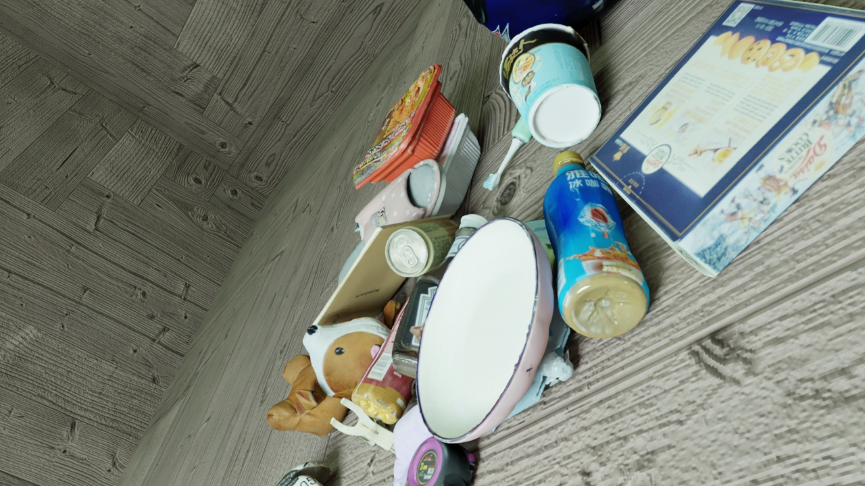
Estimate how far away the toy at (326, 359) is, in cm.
78.6
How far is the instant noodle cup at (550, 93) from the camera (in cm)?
70.3
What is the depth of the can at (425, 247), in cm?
74.1
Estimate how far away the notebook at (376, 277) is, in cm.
81.6
